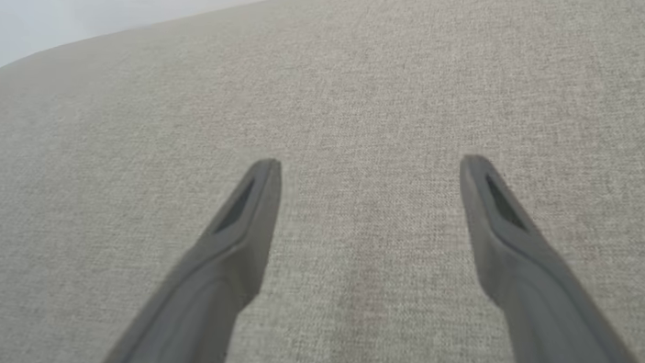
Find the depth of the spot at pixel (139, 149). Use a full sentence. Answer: The estimated depth of the spot at pixel (139, 149) from the camera is 10.4 in.
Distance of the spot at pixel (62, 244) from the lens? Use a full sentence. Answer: Seen from the camera, the spot at pixel (62, 244) lies at a depth of 9.1 in.
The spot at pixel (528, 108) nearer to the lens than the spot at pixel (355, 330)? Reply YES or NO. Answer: NO
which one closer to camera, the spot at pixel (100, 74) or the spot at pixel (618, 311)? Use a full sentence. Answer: Out of the spot at pixel (100, 74) and the spot at pixel (618, 311), closest to the camera is the spot at pixel (618, 311).
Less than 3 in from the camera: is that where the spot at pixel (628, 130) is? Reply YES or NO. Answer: NO
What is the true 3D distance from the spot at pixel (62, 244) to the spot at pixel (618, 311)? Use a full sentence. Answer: The segment joining the spot at pixel (62, 244) and the spot at pixel (618, 311) has a length of 9.2 in.
